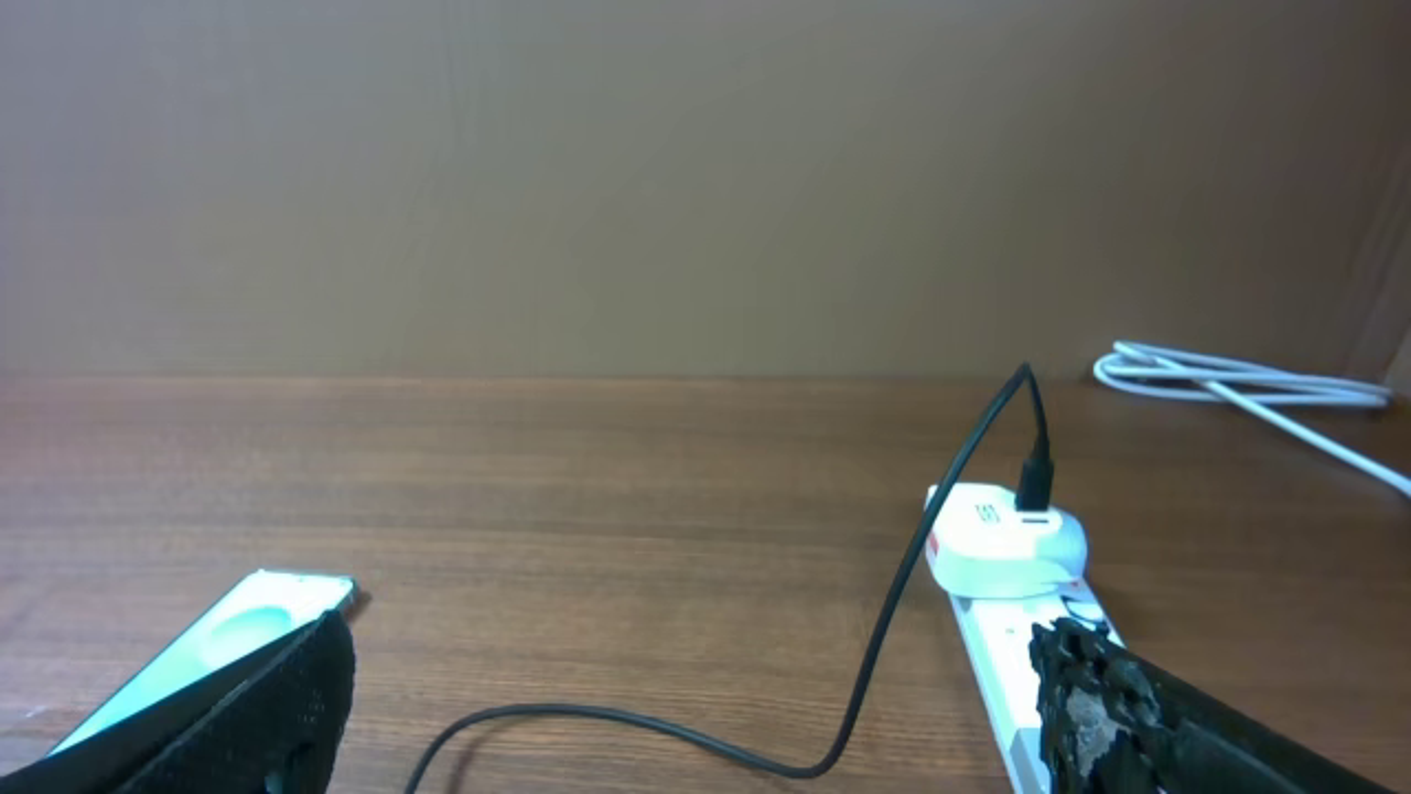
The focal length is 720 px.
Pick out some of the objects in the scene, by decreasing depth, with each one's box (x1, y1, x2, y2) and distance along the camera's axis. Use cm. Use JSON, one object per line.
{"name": "white cable", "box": [1094, 342, 1411, 498], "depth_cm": 60.3}
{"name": "white power strip", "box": [948, 580, 1107, 794], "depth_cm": 31.8}

